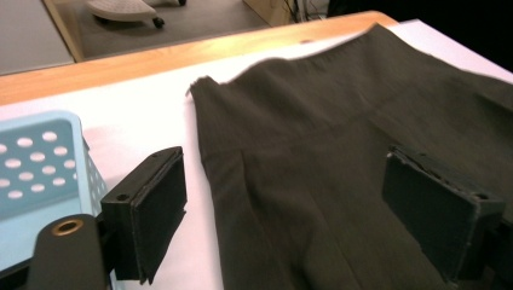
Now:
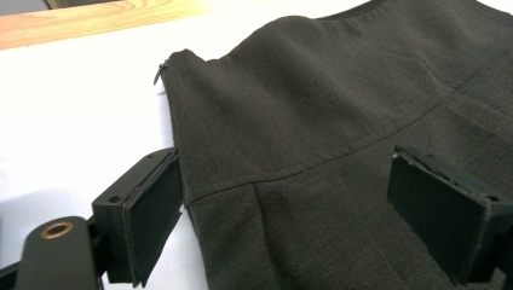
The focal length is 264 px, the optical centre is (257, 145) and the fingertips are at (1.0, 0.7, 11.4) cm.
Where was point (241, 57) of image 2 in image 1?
[241, 83]
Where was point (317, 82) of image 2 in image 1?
[287, 99]
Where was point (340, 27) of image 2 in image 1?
[309, 65]
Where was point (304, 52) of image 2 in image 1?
[280, 81]
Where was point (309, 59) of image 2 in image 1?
[283, 86]
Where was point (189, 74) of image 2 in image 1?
[208, 91]
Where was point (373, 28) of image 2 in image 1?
[333, 65]
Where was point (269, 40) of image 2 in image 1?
[258, 73]
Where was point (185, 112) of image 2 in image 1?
[205, 112]
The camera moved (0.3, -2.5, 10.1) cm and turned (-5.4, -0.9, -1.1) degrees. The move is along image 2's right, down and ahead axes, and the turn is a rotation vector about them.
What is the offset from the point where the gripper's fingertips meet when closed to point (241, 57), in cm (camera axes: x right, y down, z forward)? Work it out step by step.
Match in image 1: (241, 83)
Lens distortion: small
Corrected for the turn = (241, 83) rotated by (5.4, 0.9, 1.1) degrees = (246, 56)
Parallax in x = 246 − 241 = 5 px, too small to triangulate
Estimated depth ≈ 22.4 cm
Right of the camera = (x − centre x) × depth / focal length = (241 − 257) × 22.4 / 264 = -1.4 cm
Down from the camera = (y − centre y) × depth / focal length = (57 − 145) × 22.4 / 264 = -7.5 cm
From the fingertips = (right, down, depth) − fingertips = (-1.4, -7.5, 22.4) − (1.0, 0.7, 11.4) = (-2.4, -8.2, 11.0) cm
Between the fingers? no
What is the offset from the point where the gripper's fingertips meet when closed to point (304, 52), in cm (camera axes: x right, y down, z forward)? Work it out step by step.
Match in image 1: (280, 81)
Lens distortion: small, but there's too little parallax to triangulate reliably
Estimated depth ≈ 22.2 cm
Right of the camera = (x − centre x) × depth / focal length = (304 − 257) × 22.2 / 264 = 4.0 cm
Down from the camera = (y − centre y) × depth / focal length = (52 − 145) × 22.2 / 264 = -7.8 cm
From the fingertips = (right, down, depth) − fingertips = (4.0, -7.8, 22.2) − (1.0, 0.7, 11.4) = (3.0, -8.5, 10.8) cm
Between the fingers? no
